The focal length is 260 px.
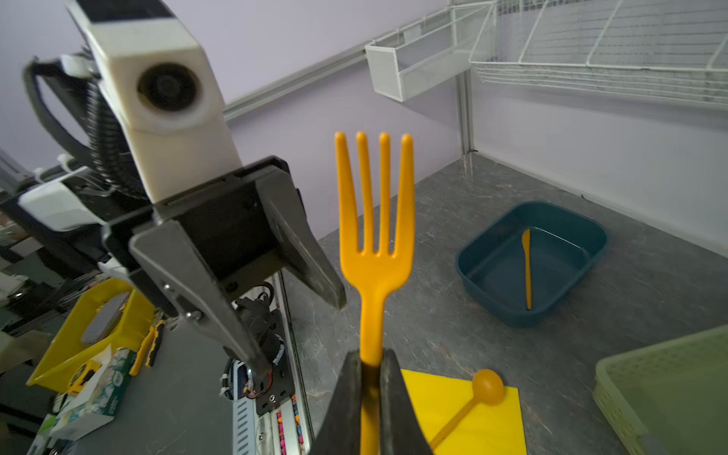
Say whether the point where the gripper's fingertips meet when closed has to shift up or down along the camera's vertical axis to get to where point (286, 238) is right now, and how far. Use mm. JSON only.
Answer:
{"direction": "up", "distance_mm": 40}

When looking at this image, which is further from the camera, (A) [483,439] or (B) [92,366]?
(B) [92,366]

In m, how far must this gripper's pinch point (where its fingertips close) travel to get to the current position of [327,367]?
0.446

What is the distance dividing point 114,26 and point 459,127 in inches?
35.14

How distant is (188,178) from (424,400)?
1.387 feet

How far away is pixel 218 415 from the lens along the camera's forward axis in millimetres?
475

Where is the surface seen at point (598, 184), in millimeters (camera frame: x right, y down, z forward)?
(521, -73, 576)

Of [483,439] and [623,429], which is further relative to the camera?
[483,439]

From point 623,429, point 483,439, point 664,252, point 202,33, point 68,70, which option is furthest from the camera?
point 202,33

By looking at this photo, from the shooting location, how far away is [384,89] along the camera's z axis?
2.024 ft

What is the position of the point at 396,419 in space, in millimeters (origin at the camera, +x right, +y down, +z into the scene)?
(7, 46, 62)

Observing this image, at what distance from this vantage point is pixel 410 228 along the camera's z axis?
0.083m

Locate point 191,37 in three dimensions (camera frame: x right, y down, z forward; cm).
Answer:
(-6.7, -6.4, 9.6)

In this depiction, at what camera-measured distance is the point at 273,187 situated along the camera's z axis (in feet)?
0.490

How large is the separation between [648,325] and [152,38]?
60.6 centimetres

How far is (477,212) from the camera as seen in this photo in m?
0.654

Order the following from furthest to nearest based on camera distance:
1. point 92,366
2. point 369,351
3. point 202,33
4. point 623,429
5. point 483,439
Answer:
point 92,366 → point 202,33 → point 483,439 → point 623,429 → point 369,351

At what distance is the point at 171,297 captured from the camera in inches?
5.08

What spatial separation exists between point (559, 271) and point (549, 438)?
0.257m

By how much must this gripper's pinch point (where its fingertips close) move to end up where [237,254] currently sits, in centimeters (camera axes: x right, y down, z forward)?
(-8.4, -2.9, 7.2)

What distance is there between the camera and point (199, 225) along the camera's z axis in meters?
0.140

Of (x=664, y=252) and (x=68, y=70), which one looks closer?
(x=68, y=70)

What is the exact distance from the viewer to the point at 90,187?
213 millimetres

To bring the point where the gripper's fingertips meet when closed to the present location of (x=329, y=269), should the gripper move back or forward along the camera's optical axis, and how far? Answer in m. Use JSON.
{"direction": "forward", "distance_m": 0.031}

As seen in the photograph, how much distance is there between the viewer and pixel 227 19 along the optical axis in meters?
0.509

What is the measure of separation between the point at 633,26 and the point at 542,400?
1.826 feet

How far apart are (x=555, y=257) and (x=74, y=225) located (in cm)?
73.4
